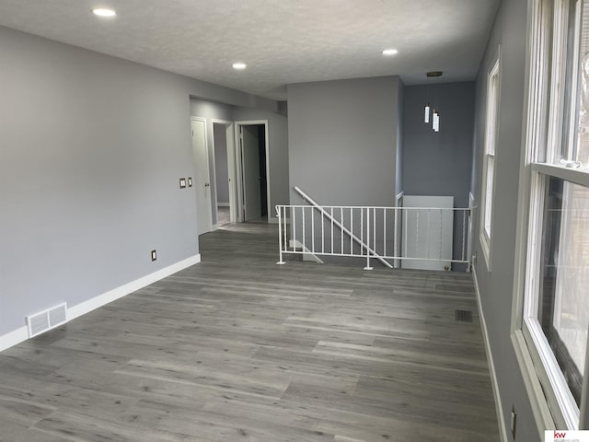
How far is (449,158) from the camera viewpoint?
7.43m

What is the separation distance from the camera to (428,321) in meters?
3.83

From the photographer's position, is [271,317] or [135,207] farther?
[135,207]

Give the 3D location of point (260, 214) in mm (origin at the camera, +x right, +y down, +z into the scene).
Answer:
(-827, -170, 10539)

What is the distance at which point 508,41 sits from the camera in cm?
254

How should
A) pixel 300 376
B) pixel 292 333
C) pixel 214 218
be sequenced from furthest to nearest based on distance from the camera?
pixel 214 218 → pixel 292 333 → pixel 300 376

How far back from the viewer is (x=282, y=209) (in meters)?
9.70

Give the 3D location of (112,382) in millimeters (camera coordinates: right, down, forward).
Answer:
(-1244, 1106, 2930)

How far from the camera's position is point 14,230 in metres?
3.54

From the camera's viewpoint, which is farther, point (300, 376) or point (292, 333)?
point (292, 333)

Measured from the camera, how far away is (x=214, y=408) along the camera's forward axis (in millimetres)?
2607

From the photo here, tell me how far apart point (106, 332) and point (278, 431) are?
2.12m

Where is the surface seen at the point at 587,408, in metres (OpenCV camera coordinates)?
(0.64, 0.41, 0.94)

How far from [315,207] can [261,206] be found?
4.38 metres

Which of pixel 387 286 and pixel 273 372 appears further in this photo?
pixel 387 286

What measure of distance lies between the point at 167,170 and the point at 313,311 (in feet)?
8.91

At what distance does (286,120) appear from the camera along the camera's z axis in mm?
9273

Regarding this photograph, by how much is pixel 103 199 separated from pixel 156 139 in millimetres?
1148

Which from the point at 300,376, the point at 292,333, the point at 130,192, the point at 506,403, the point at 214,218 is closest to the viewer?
the point at 506,403

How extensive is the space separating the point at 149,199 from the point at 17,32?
215cm

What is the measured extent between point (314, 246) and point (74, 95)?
3852mm

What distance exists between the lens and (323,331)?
3.67 metres

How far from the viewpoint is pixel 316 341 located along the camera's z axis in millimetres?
3494
